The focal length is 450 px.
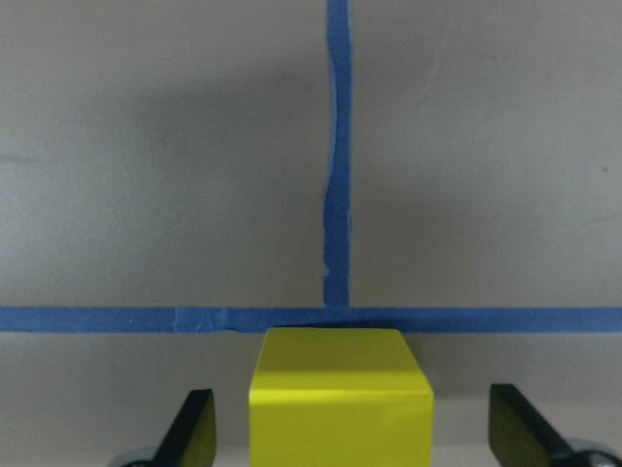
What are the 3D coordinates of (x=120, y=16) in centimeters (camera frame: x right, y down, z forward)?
(-6.8, -7.7, 15.7)

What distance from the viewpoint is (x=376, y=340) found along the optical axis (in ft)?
0.518

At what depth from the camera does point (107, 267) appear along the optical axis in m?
0.168

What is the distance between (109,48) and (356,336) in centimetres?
13.4

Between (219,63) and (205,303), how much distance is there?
0.286 feet

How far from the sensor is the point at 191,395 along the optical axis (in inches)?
5.49

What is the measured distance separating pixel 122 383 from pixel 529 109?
18.3 centimetres

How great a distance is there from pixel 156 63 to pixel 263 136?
45mm

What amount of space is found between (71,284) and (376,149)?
124mm

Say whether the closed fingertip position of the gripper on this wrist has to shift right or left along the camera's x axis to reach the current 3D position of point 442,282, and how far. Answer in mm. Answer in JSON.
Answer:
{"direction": "right", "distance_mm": 36}

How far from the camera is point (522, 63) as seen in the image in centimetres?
16.0

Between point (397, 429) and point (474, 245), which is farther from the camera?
point (474, 245)

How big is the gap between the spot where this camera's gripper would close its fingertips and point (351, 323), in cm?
2.7

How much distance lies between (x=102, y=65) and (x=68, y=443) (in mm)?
145

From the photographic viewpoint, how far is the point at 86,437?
0.579ft

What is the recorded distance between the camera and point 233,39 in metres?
0.159

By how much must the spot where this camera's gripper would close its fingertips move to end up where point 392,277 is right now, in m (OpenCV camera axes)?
(0.017, -0.042, 0.009)

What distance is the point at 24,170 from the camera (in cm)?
16.4

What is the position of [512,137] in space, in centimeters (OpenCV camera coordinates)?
(7.2, -3.5, 16.3)

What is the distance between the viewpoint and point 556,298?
0.171 metres

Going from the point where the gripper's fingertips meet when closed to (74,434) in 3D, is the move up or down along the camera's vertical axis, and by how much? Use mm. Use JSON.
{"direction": "down", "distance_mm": 21}

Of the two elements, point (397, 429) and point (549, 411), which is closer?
point (397, 429)

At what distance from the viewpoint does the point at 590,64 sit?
160 mm

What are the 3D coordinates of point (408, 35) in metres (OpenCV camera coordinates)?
(0.033, -0.070, 0.159)

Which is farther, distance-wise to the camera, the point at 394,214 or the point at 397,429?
the point at 394,214
